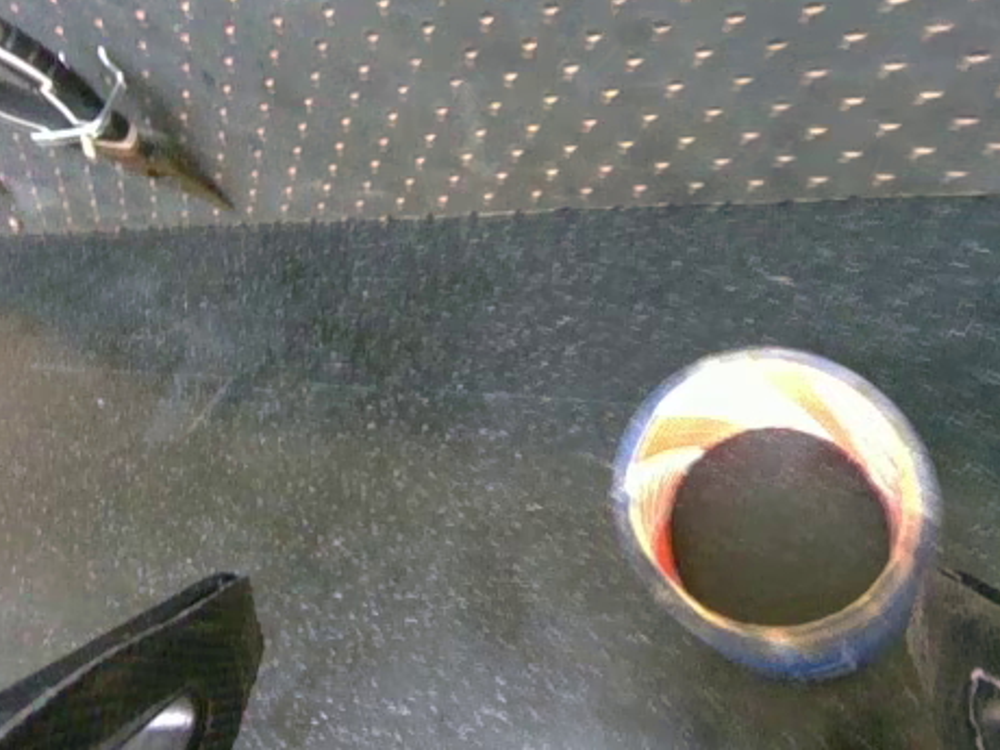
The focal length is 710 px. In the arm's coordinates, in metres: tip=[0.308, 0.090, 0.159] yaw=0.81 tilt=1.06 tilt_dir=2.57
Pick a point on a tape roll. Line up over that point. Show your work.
Tape roll: at (777, 633)
Where the gripper would land: (736, 701)
Offset right in the image ≈ 0.018 m
Offset up in the image ≈ 0.012 m
Image right, in the arm's axes = (cos(yaw), sin(yaw)) = (cos(0.81), sin(0.81)) = (0.689, 0.724)
Image up, in the arm's axes = (-sin(yaw), cos(yaw)) = (-0.724, 0.689)
Move = offset right · image right + offset up · image up = 0.018 · (0.689, 0.724) + 0.012 · (-0.724, 0.689) = (0.004, 0.021) m
Goal = tip + move = (0.308, 0.090) + (0.004, 0.021) = (0.312, 0.111) m
Length of the move = √(0.004² + 0.021²) = 0.021 m
Lined up already (within 0.02 m)? 0.021 ≥ 0.02, so no
